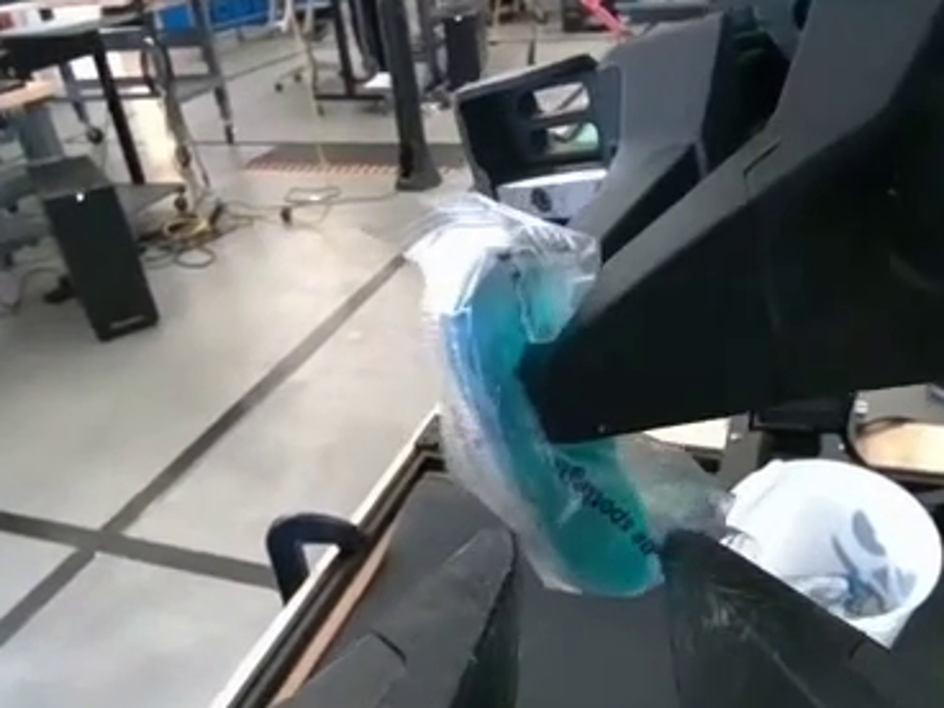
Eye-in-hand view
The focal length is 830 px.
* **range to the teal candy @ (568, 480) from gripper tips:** 13mm
